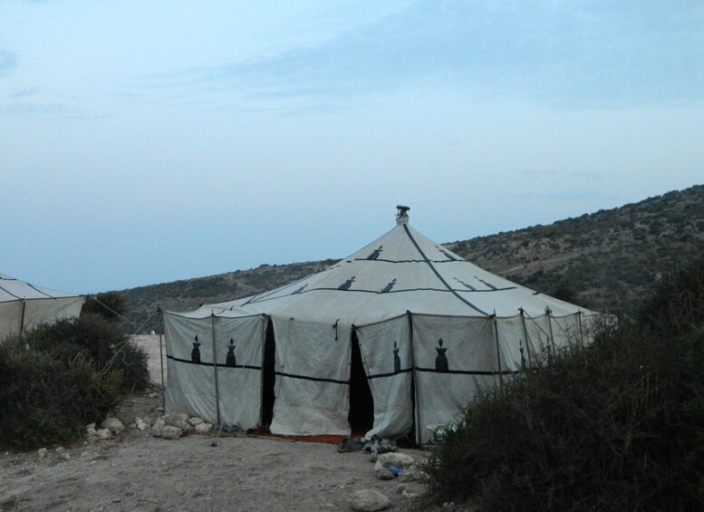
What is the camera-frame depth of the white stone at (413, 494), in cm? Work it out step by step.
Opposite edges: (401, 492), (421, 495)
True size across the view ≈ 19.0 cm
Apparent size = √((421 − 401)² + (495 − 492)²) = 20 px
Focal length ≈ 800 px
Depth = focal length × true size / apparent size = 800 × 19.0 / 20 = 760.0 cm
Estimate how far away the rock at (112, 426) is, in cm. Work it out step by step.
Opposite edges: (102, 421), (123, 430)
True size across the view ≈ 34.4 cm
Apparent size = √((123 − 102)² + (430 − 421)²) = 23 px
Depth = focal length × true size / apparent size = 800 × 34.4 / 23 = 1196.5 cm
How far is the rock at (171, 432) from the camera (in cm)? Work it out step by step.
Opposite edges: (161, 431), (182, 434)
True size across the view ≈ 31.7 cm
Apparent size = √((182 − 161)² + (434 − 431)²) = 21 px
Depth = focal length × true size / apparent size = 800 × 31.7 / 21 = 1207.6 cm
